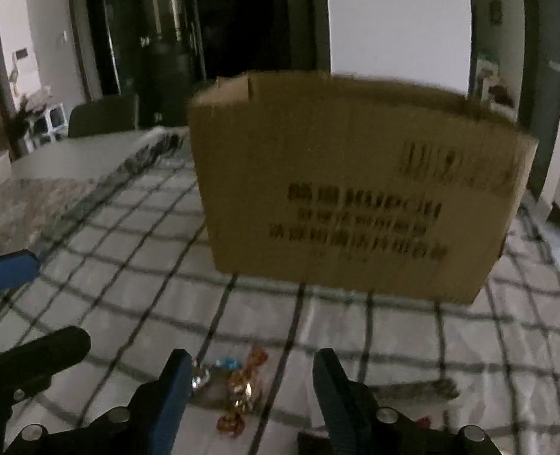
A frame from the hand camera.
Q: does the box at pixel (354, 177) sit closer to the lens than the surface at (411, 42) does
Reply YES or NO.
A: YES
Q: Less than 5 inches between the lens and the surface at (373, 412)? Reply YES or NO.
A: YES
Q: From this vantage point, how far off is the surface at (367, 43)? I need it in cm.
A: 109.8 centimetres
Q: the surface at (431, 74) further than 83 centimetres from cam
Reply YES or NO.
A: YES
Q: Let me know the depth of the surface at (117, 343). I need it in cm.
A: 20.4 centimetres
